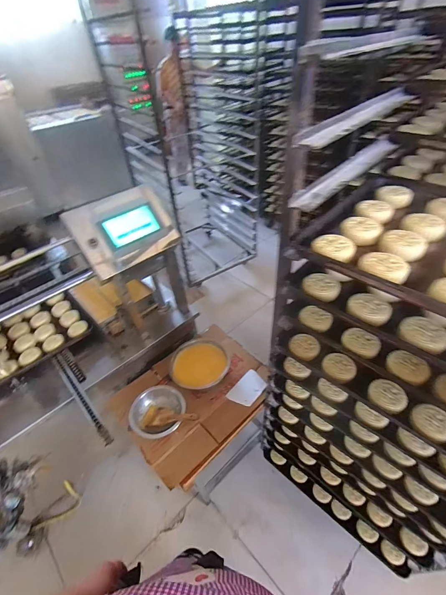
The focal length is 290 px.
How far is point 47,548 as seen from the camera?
1191mm

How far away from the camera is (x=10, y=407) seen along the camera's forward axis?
992 mm

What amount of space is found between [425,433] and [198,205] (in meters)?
2.61

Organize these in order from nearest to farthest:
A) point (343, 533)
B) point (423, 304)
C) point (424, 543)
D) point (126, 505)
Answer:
1. point (423, 304)
2. point (424, 543)
3. point (343, 533)
4. point (126, 505)

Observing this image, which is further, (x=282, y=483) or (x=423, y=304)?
(x=282, y=483)

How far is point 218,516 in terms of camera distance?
1.21 m

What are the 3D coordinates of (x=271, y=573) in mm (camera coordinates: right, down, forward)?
(190, 1082, 1070)

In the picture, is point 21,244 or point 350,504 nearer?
point 350,504

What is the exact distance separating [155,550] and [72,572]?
345mm

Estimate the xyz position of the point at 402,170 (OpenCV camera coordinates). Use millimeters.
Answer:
(480, -338, 767)

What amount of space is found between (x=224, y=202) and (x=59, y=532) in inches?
101.38

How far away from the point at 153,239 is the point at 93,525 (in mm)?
1263

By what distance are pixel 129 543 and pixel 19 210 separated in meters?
1.82

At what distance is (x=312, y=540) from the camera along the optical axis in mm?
1131

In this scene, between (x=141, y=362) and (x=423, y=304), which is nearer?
(x=423, y=304)

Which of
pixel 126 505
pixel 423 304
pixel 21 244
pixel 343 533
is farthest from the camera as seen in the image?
pixel 21 244

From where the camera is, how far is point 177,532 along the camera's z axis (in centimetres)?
119.3

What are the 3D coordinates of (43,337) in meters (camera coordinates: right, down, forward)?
(-0.707, 0.161, 1.136)

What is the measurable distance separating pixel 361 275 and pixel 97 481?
1481 millimetres

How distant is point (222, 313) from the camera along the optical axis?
81.78 inches

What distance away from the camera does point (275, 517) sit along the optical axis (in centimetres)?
118.1

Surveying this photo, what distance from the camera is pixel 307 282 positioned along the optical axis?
588 mm

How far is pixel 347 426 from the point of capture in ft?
2.46
